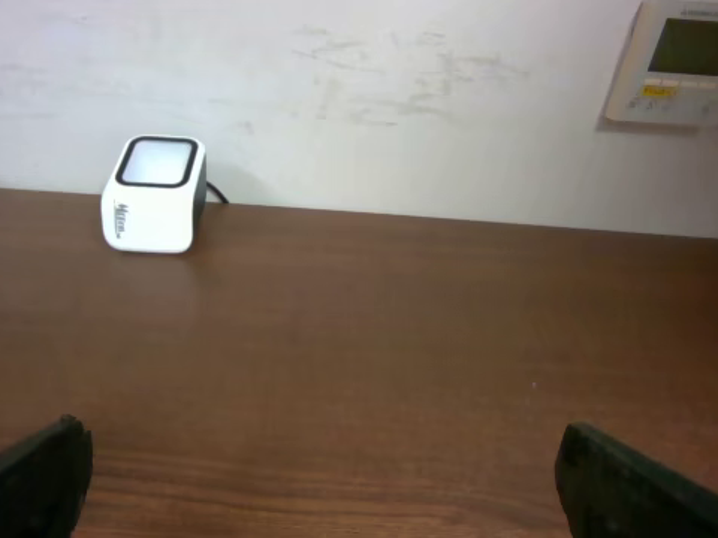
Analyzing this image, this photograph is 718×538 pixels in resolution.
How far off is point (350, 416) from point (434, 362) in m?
0.09

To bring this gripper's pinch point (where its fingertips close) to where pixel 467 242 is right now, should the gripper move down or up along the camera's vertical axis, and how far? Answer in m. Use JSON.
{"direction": "up", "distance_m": 0.066}

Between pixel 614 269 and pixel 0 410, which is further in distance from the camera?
pixel 614 269

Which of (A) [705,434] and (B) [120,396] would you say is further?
(A) [705,434]

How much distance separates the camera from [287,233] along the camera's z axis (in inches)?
21.87

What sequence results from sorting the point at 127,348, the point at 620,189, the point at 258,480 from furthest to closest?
1. the point at 620,189
2. the point at 127,348
3. the point at 258,480

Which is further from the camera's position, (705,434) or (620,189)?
(620,189)

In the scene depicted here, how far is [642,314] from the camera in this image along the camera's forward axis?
0.49 m

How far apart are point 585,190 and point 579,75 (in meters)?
0.14

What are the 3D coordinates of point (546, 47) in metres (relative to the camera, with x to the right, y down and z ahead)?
(0.208, -0.248, 0.554)

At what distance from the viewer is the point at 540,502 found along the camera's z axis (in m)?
0.29

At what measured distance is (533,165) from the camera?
0.62 meters

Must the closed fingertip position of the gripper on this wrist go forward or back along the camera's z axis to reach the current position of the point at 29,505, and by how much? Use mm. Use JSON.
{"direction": "back", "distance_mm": 22}

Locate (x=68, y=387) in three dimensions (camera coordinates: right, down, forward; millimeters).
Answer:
(-197, 81, 313)

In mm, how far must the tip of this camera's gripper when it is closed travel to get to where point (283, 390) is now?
251

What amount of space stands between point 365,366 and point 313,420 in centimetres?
6.8

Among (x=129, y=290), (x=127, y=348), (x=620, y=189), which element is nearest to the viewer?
(x=127, y=348)

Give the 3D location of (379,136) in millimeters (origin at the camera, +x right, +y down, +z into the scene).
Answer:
(23, -160, 589)

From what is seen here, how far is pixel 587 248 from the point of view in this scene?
609mm

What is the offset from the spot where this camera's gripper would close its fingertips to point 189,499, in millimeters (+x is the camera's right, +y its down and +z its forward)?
(-85, 91, 162)

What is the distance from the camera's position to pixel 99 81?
533 mm

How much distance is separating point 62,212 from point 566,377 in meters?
0.55

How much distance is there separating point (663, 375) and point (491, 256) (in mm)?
209

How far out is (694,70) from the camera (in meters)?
0.58

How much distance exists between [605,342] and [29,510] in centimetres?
45.2

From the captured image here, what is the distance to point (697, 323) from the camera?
48.5cm

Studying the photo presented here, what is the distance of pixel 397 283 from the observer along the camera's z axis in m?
0.48
